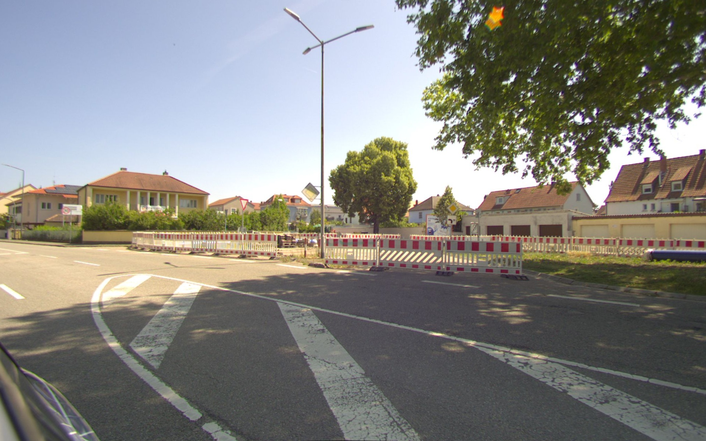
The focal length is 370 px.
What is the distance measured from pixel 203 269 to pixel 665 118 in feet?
55.6

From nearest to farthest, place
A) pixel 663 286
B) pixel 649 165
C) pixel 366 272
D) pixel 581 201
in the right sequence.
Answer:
pixel 663 286 < pixel 366 272 < pixel 649 165 < pixel 581 201

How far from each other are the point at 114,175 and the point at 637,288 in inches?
2305

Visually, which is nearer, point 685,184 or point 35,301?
point 35,301

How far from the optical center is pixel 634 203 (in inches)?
1907

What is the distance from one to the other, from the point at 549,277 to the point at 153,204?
54149 millimetres

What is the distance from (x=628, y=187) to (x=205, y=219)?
179 ft

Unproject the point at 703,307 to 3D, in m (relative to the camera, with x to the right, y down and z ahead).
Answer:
(6.40, 1.53, 6.59)

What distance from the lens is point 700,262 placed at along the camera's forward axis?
13.6 m

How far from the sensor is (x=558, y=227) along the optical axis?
33.8 meters

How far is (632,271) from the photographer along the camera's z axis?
11.2 metres

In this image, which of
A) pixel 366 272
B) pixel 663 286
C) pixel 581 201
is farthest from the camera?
pixel 581 201

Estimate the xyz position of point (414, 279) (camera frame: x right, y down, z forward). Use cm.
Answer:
(188, 164, 1025)

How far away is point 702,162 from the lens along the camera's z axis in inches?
1766

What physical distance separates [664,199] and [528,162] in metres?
42.2

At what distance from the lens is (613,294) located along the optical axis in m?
7.78

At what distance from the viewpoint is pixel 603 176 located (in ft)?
52.4

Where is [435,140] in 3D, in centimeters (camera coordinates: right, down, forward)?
(351, -306, 1458)

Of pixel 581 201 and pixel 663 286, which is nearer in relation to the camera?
pixel 663 286

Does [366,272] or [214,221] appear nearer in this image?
[366,272]

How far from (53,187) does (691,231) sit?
79.9 m

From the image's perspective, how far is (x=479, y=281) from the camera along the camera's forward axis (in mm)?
9835

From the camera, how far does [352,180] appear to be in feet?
140
